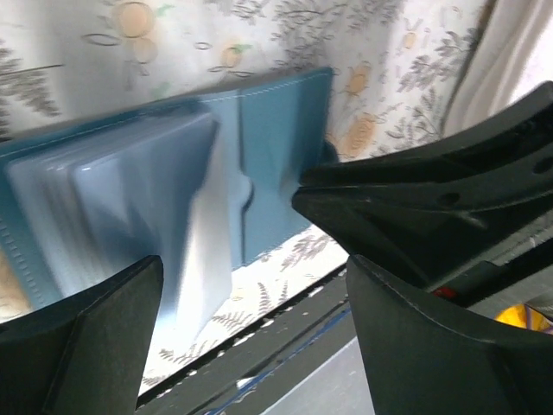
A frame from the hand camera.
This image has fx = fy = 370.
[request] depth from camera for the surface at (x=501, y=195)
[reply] 13.6 cm
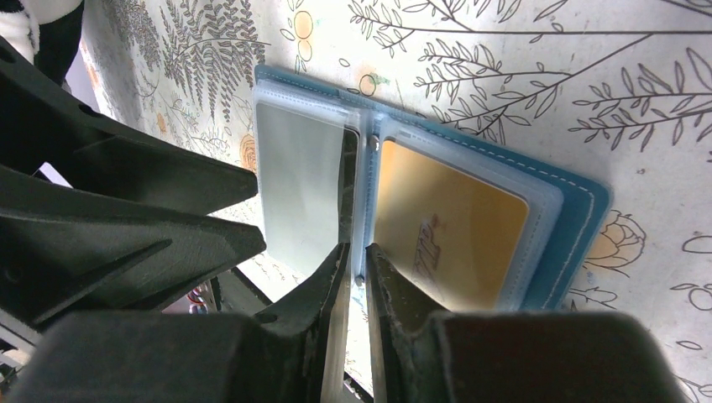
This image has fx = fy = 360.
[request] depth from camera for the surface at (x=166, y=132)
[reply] 33.4 cm
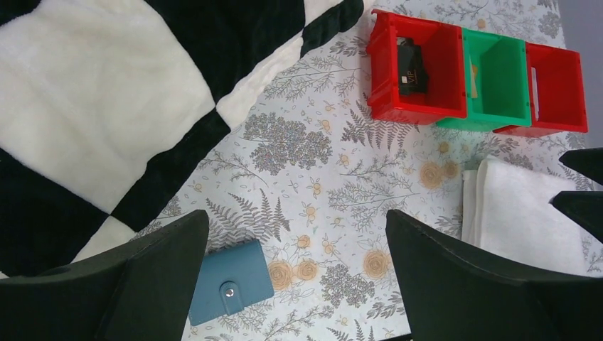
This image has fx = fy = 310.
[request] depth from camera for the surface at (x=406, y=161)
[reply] 48.9 cm
